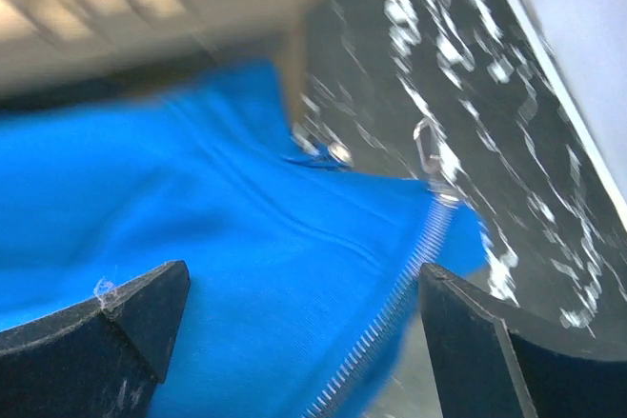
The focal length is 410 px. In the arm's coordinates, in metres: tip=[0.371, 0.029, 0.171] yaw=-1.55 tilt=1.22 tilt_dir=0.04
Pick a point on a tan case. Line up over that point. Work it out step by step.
Tan case: at (8, 42)
Spot straight below the gripper: (320, 322)
Error right in the picture ≈ -0.114 m
Error up in the picture ≈ 0.087 m
Picture right, in the arm's axes = (cos(yaw), sin(yaw)) = (cos(-1.55), sin(-1.55)) = (0.021, -1.000)
Picture up, in the arm's axes = (-sin(yaw), cos(yaw)) = (1.000, 0.021)
Move = error right · picture right + error up · picture up = -0.114 · (0.021, -1.000) + 0.087 · (1.000, 0.021) = (0.085, 0.116) m
New position = tip + move = (0.371, 0.029) + (0.085, 0.116) = (0.456, 0.145) m
Length of the move = √(0.085² + 0.116²) = 0.144 m
Lined up before moving (within 0.02 m)? 0.144 ≥ 0.02, so no
